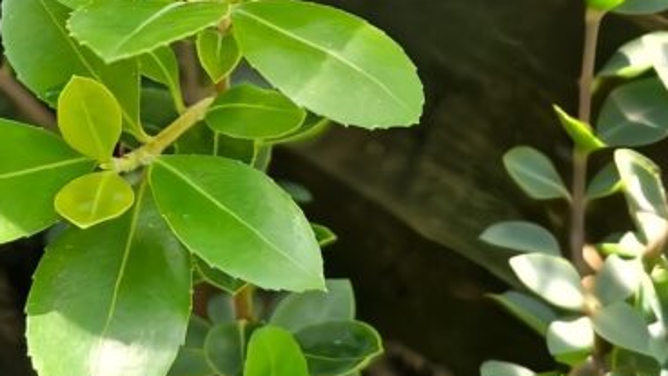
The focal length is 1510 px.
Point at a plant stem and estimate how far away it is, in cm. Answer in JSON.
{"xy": [164, 137], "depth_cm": 31.4}
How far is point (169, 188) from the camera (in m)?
0.300
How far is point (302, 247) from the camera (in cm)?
28.5
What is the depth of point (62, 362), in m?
0.279
